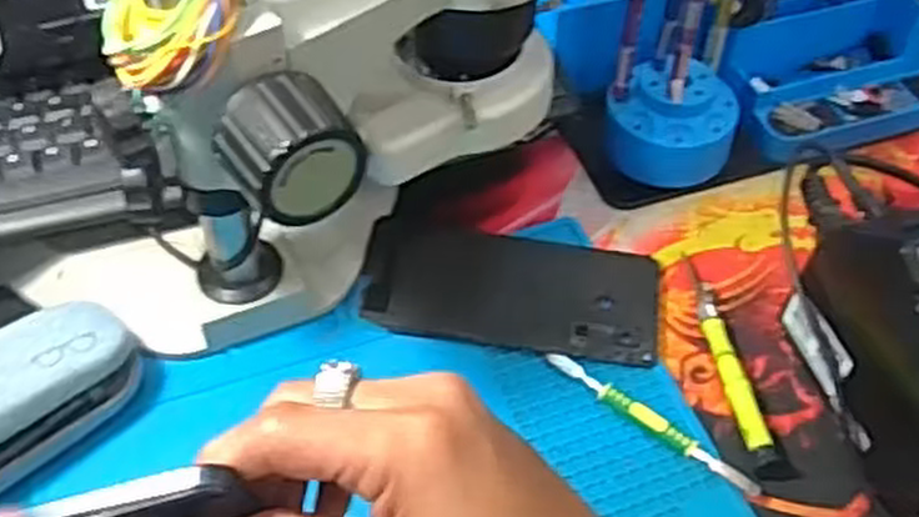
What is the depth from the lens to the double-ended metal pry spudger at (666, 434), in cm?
48.4
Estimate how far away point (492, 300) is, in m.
0.54
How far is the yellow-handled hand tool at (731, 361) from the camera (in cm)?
50.8
